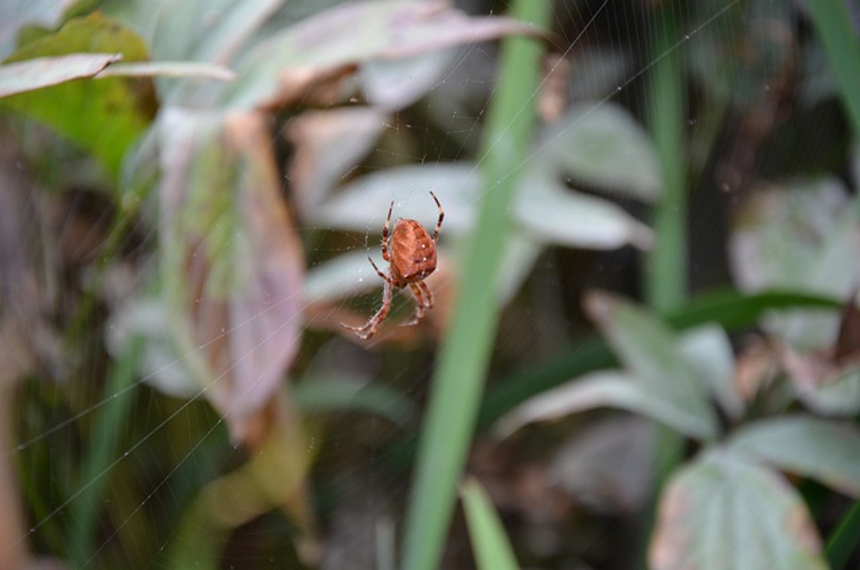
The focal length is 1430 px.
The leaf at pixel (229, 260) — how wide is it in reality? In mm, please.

The leaf at pixel (229, 260): about 37 mm.

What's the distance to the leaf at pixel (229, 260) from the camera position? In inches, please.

About 15.1 in from the camera.

